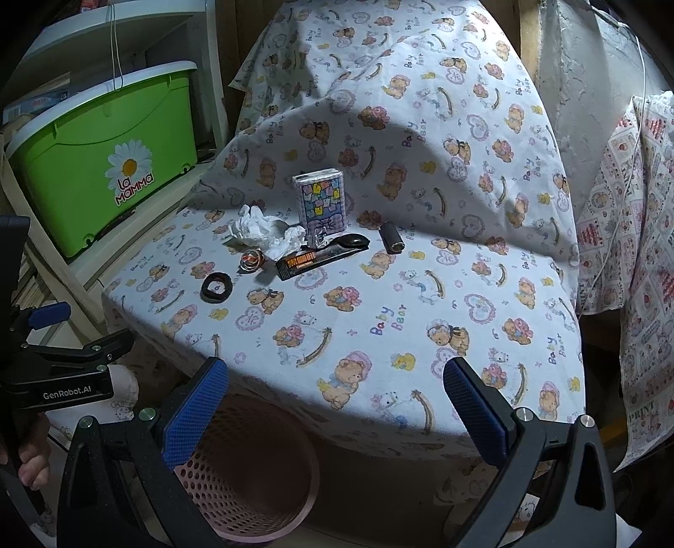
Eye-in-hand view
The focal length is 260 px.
What's nearer the camera in this picture, pixel column 556, row 244 or pixel column 427, row 490?
1) pixel column 427, row 490
2) pixel column 556, row 244
-> 2
Quick one: depth of pixel column 466, row 253?
1) 9 cm
2) 15 cm
3) 5 cm
4) 27 cm
-> 4
Is pixel column 322, row 402 more than 7 cm from where the picture was taken?
1) No
2) Yes
-> 2
Can you tell me whether pixel column 271, row 453 or pixel column 385, row 300 is closer to the camera?
1) pixel column 385, row 300
2) pixel column 271, row 453
-> 1
